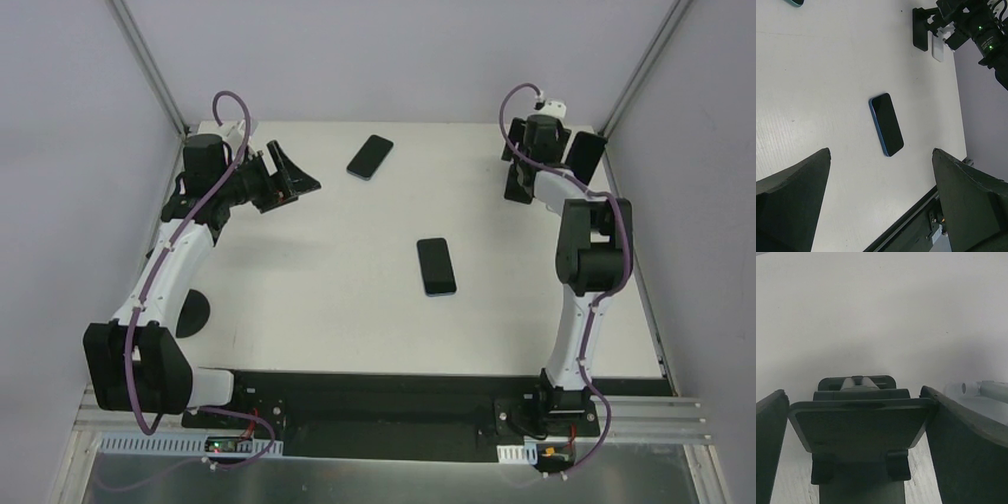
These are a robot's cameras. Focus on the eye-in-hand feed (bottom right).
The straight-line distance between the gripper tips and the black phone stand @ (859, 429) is 2.6 cm.
